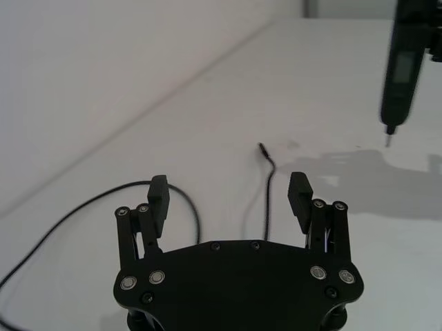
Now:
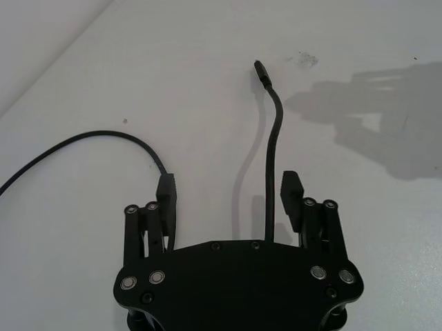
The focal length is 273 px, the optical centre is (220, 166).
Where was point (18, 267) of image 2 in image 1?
[90, 279]
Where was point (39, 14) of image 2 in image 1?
[136, 117]
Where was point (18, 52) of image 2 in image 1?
[118, 137]
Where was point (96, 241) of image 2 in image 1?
hidden
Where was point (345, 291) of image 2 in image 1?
on the gripper
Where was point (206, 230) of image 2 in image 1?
hidden
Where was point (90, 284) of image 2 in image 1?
hidden
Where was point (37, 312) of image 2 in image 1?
[101, 311]
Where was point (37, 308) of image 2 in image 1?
[101, 308]
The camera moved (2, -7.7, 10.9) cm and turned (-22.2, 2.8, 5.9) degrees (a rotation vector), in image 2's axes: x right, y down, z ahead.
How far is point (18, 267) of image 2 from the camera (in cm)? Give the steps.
Same point in image 1: (90, 279)
Lens distortion: small
With the camera's turn undone = (90, 279) rotated by (22.2, -2.8, -5.9) degrees = (92, 181)
Parallax in y = 181 - 267 = -86 px
Pixels from centre = 181 - 166 = 15 px
Depth = (focal length * move down - pixels from centre * move ahead) / parallax = (273 * (-7.7) - 15 * 10.9) / (-86) = (-2102.1 - 163.5) / (-86) = -2265.6 / (-86) = 26.3 cm
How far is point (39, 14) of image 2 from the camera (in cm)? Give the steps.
Same point in image 1: (136, 117)
Lens distortion: small
With the camera's turn undone = (136, 117) rotated by (22.2, -2.8, -5.9) degrees = (95, 3)
Parallax in x = 95 - 39 = 56 px
Pixels from centre = 95 - 220 = -125 px
Depth = (focal length * move right - pixels from centre * move ahead) / parallax = (273 * 2 - (-125) * 10.9) / 56 = (546 - (-1362.5)) / 56 = 1908.5 / 56 = 34.1 cm
